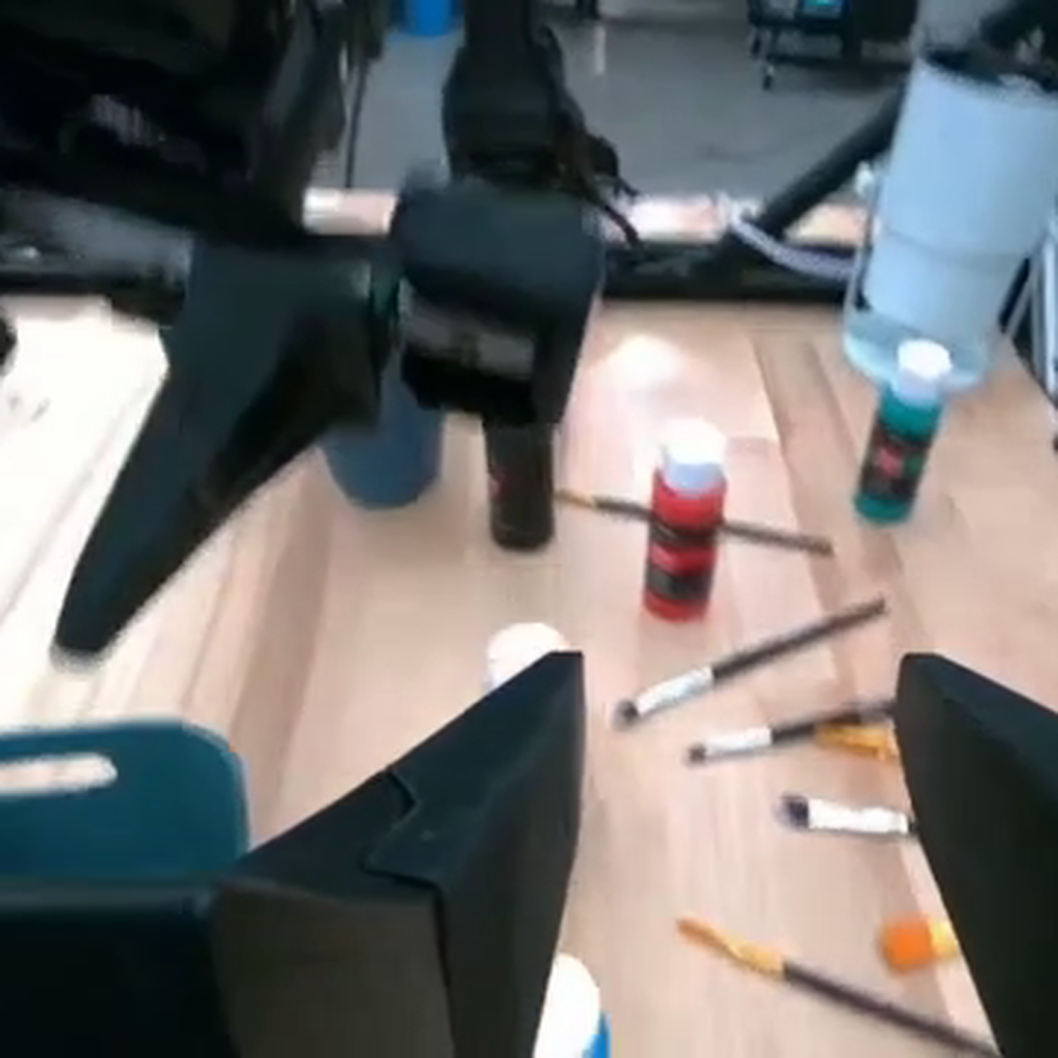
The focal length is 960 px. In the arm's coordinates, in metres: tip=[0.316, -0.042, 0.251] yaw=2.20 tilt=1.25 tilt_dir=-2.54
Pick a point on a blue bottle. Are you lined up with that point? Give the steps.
Blue bottle: at (909, 412)
Where the gripper would land if lowered vertically: below the image
Gap right in the image ≈ 0.128 m
Gap up in the image ≈ 0.349 m
Image right, in the arm's axes = (cos(yaw), sin(yaw)) = (cos(2.20), sin(2.20)) = (-0.589, 0.808)
Image up, in the arm's axes = (-sin(yaw), cos(yaw)) = (-0.808, -0.589)
Move = gap right × image right + gap up × image up = 0.128 × (-0.589, 0.808) + 0.349 × (-0.808, -0.589) = (-0.357, -0.102) m
Goal = tip + move = (0.316, -0.042) + (-0.357, -0.102) = (-0.041, -0.144) m
Distance to move = √((-0.357)² + (-0.102)²) = 0.371 m
Lined up (within 0.02 m)? 0.371 ≥ 0.02, so no
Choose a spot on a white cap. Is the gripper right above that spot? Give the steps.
White cap: at (518, 636)
Where the gripper would land if lowered vertically: below the image
Gap right in the image ≈ -0.049 m
Gap up in the image ≈ 0.161 m
Image right, in the arm's axes = (cos(yaw), sin(yaw)) = (cos(2.20), sin(2.20)) = (-0.589, 0.808)
Image up, in the arm's axes = (-sin(yaw), cos(yaw)) = (-0.808, -0.589)
Move = gap right × image right + gap up × image up = -0.049 × (-0.589, 0.808) + 0.161 × (-0.808, -0.589) = (-0.101, -0.134) m
Goal = tip + move = (0.316, -0.042) + (-0.101, -0.134) = (0.215, -0.176) m
Distance to move = √((-0.101)² + (-0.134)²) = 0.168 m
Lined up (within 0.02 m)? 0.168 ≥ 0.02, so no
